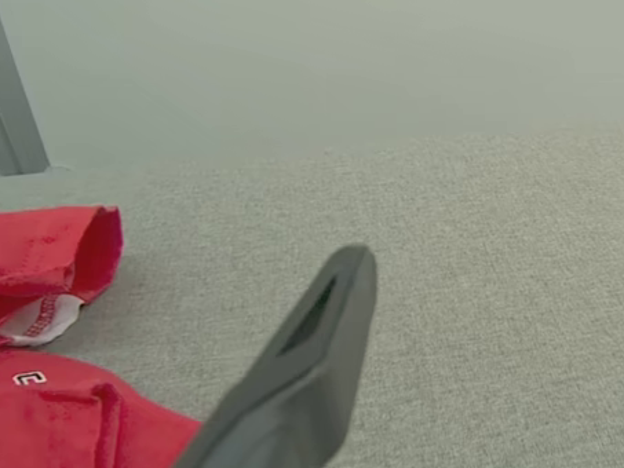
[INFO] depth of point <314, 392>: 3.4in
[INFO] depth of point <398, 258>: 13.4in
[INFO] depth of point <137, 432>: 9.4in
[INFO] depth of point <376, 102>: 30.1in
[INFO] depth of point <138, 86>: 29.9in
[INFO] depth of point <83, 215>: 12.1in
